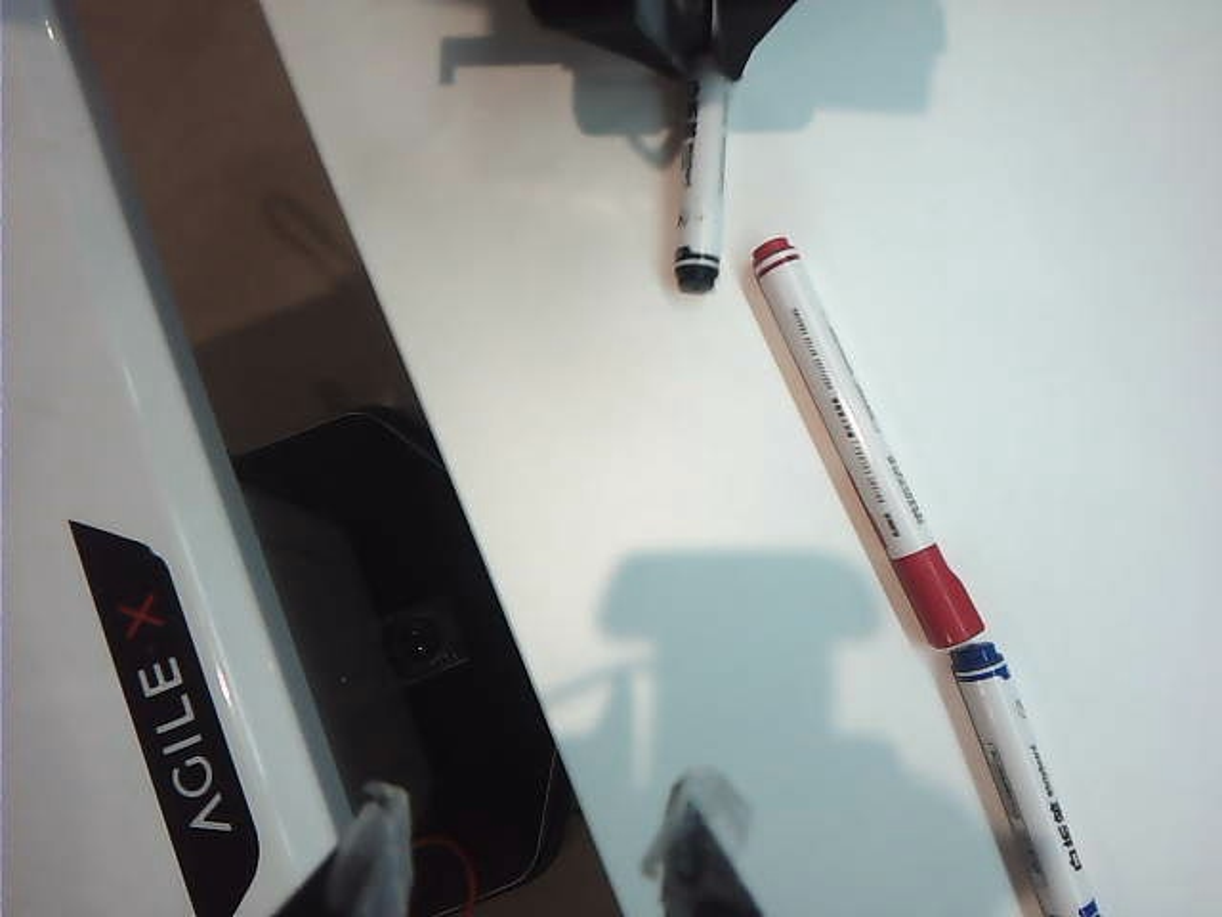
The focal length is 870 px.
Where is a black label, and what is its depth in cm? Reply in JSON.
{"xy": [146, 631], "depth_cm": 29.3}
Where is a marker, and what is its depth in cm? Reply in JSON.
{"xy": [701, 163], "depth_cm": 29.6}
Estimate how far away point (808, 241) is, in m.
0.31
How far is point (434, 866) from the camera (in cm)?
90.7
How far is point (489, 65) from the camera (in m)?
0.32
